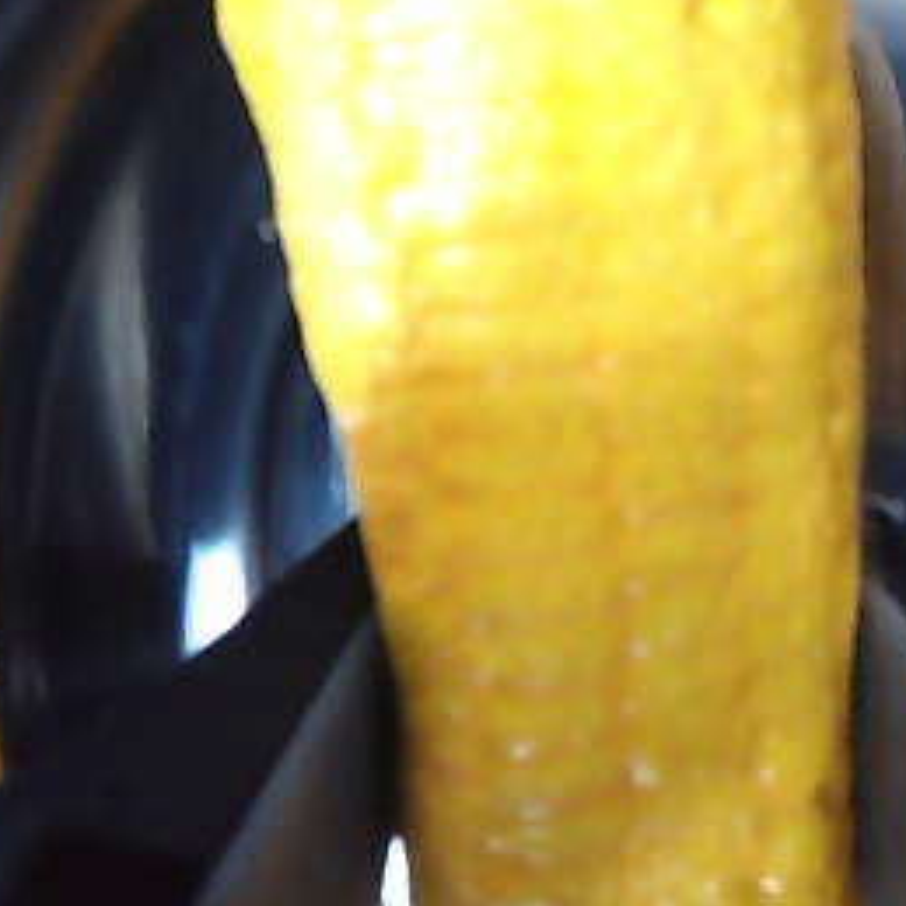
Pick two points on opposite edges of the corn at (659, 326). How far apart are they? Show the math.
True span ≈ 3.6 cm
Edge pixels: (313, 374), (864, 299)
Span in the image = √((864 - 313)² + (374 - 299)²) = 556 px
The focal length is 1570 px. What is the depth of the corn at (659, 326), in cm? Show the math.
Distance = focal length × true span / span in the image = 1570 × 3.6 / 556 = 10.2 cm
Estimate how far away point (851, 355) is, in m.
0.105
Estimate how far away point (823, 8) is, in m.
0.101
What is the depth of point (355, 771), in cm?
8.6
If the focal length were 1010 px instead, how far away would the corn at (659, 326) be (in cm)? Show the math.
Distance = focal length × true span / span in the image = 1010 × 3.6 / 556 = 6.5 cm
